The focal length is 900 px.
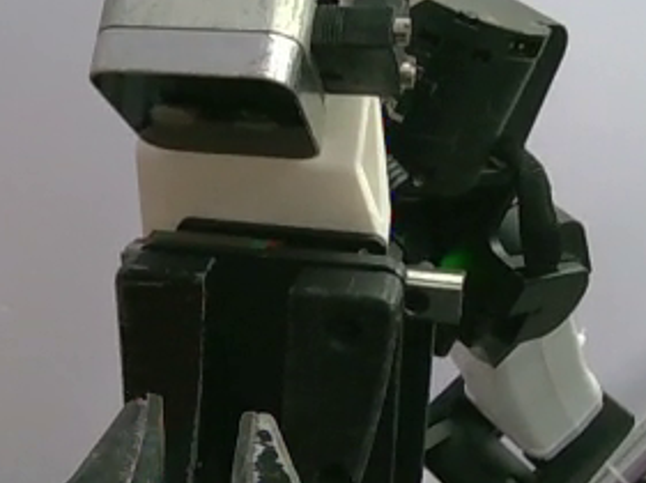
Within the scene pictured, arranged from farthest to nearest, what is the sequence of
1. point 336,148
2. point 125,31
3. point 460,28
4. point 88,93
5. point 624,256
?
point 624,256 → point 88,93 → point 460,28 → point 336,148 → point 125,31

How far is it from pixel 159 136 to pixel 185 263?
0.028 m

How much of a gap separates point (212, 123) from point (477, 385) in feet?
0.968

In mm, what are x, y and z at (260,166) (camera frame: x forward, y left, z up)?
(200, 14, 16)

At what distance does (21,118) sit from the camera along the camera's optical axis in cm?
70.0

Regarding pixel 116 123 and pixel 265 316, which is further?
pixel 116 123

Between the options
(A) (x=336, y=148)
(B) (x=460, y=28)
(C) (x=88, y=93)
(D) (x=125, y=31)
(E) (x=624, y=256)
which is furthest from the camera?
(E) (x=624, y=256)

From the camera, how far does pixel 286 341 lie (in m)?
0.199

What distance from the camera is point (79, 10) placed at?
2.302ft

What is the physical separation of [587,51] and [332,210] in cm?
59.2

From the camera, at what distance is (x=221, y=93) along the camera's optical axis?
17.3 centimetres

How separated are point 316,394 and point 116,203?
0.552m

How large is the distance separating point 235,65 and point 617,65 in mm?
637

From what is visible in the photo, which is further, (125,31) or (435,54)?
(435,54)

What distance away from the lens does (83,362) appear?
71.1 cm

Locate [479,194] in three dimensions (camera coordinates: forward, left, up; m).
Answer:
(0.300, -0.051, 0.015)

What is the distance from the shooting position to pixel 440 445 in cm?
52.4

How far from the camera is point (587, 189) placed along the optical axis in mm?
745

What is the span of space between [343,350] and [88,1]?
1.937 feet

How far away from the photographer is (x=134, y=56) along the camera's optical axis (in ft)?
0.557

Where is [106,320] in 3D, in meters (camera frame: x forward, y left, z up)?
(0.712, 0.175, -0.064)

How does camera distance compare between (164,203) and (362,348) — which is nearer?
(362,348)

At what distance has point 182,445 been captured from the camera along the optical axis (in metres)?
0.195
